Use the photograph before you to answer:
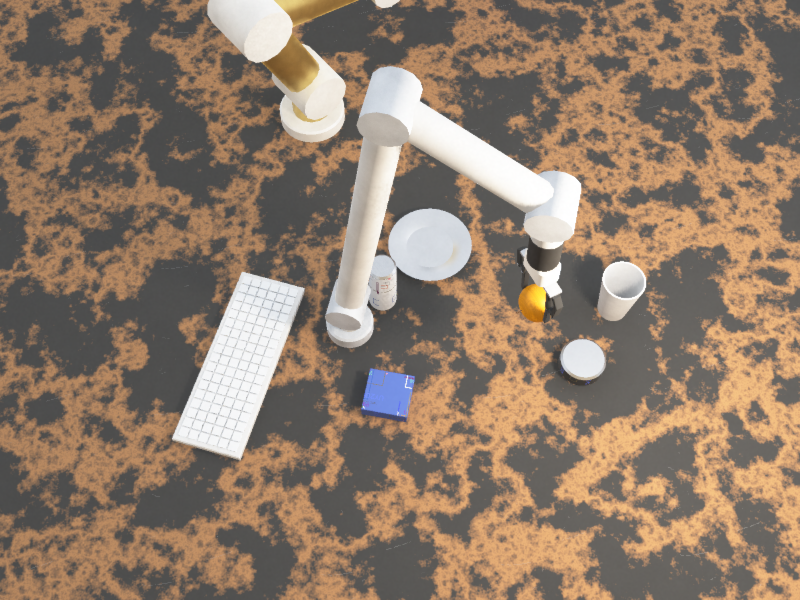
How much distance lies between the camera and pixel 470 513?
1666 millimetres

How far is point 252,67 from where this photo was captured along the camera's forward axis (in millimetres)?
2117

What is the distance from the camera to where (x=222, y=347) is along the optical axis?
178.9cm

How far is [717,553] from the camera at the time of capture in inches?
64.42

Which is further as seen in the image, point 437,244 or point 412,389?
point 437,244

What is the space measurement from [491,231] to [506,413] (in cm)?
39.0

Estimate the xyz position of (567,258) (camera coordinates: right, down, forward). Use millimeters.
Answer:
(334, -83, 1899)

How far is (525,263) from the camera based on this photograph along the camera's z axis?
1.465 meters

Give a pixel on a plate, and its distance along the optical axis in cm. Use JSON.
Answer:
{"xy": [430, 244], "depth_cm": 190.8}

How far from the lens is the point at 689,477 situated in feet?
5.567

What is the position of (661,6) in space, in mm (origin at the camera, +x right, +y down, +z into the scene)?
(606, -680, 2204)

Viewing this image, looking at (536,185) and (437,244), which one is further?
(437,244)

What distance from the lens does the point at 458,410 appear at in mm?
1752

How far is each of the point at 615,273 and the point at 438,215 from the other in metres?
0.375

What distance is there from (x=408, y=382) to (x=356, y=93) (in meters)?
0.701

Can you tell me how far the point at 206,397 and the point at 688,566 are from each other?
2.952ft

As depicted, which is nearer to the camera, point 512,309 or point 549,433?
point 549,433

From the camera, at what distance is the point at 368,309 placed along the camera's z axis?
180.8 centimetres

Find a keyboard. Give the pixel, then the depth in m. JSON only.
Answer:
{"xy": [239, 366], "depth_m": 1.772}
